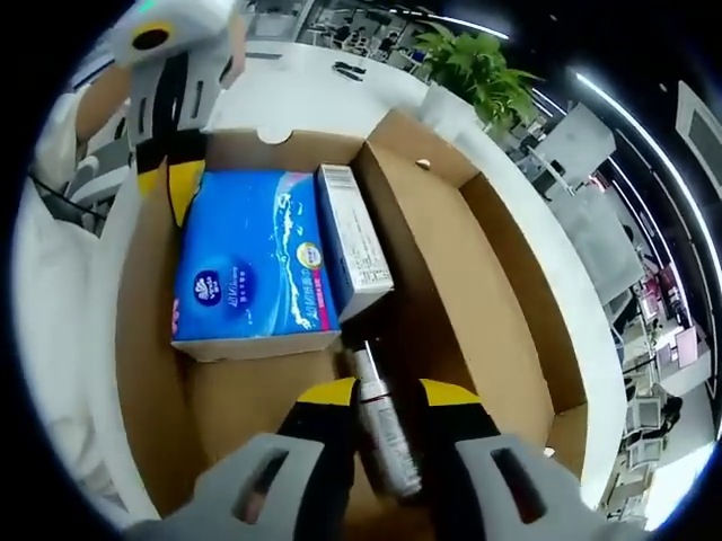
(1) Estimate, in the real 3D scene, the distance from the point at [327, 97] to the point at [220, 442].
Solution: 59.9 centimetres
(2) Estimate, in the real 3D scene, the distance from the point at [290, 300] to the point at [430, 338].
Solution: 7.8 centimetres
(3) Estimate, in the real 3D scene, the distance from the point at [240, 153] to the point at [333, 192].
Solution: 8.0 centimetres
(4) Estimate the distance from the camera to the point at [445, 136].
Solution: 56.1 centimetres
(5) Estimate the distance from the camera to the point at [430, 338].
Solution: 12.5 centimetres
(6) Are the camera and the point at [290, 300] more than 5 centimetres apart? True or false?
Solution: True
(7) Check whether the distance from the camera to the point at [240, 153] is below 20 centimetres. True or false?
Solution: True
(8) Quick one: depth of the point at [333, 192]?
Solution: 16.3 centimetres
